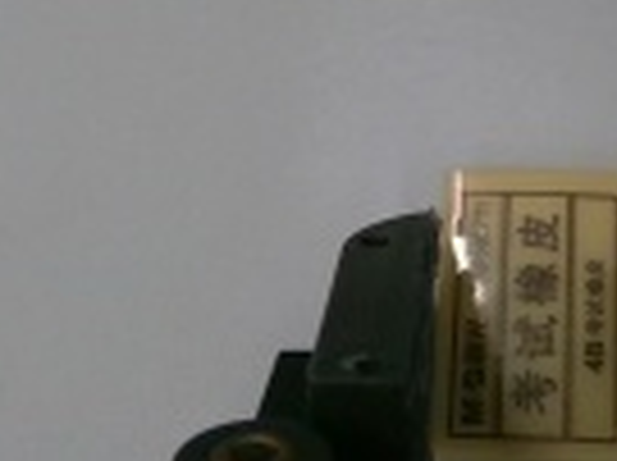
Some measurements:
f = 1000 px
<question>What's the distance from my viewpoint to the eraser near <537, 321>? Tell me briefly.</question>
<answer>The estimated depth of the eraser near <537, 321> from the camera is 3.6 inches.</answer>
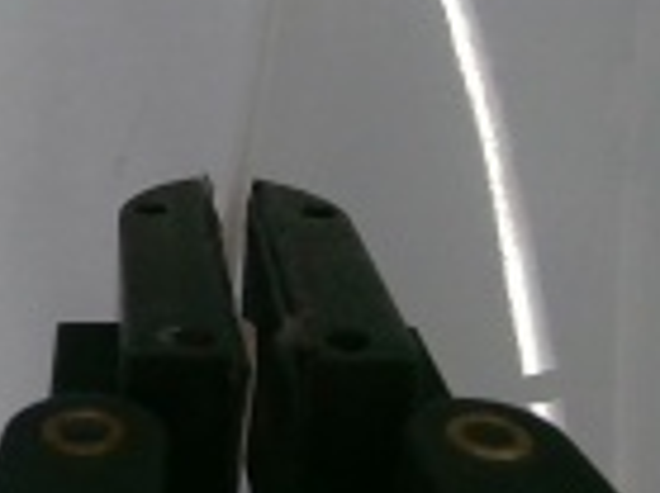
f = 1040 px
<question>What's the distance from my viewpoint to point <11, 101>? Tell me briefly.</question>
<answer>The estimated depth of point <11, 101> from the camera is 6.5 inches.</answer>
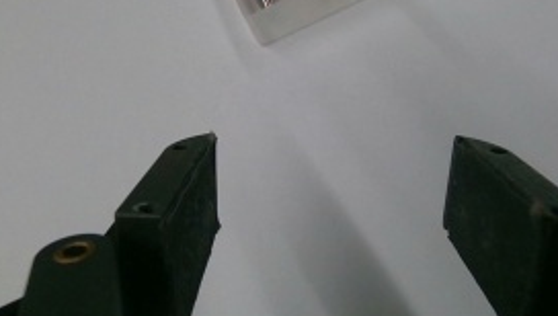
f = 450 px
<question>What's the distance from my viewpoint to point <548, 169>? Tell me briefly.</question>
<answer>The estimated depth of point <548, 169> from the camera is 5.6 inches.</answer>
